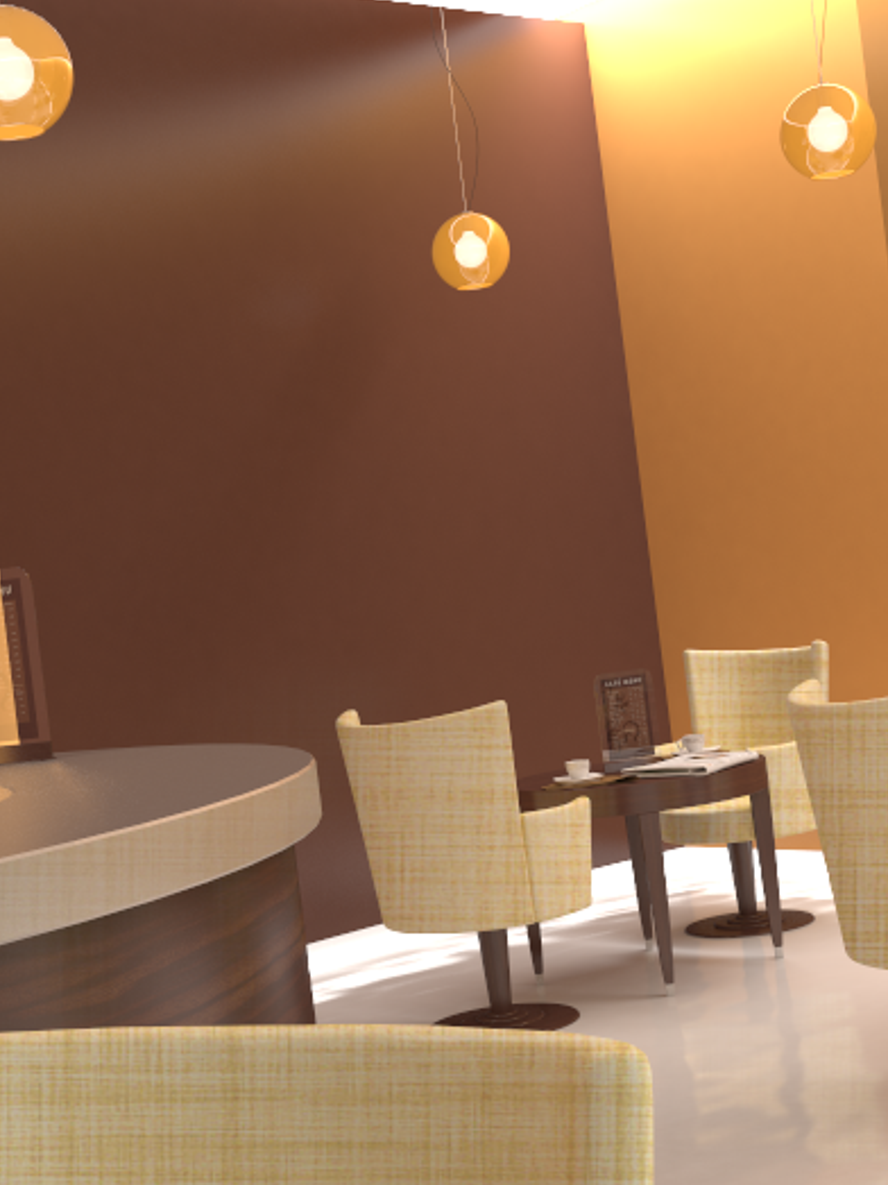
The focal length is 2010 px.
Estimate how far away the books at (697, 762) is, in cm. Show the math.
Edges: (623, 770), (757, 759)
True span ≈ 44.1 cm
Span in the image = √((757 − 623)² + (770 − 759)²) = 134 px
Distance = focal length × true span ÷ span in the image = 2010 × 44.1 ÷ 134 = 661.5 cm
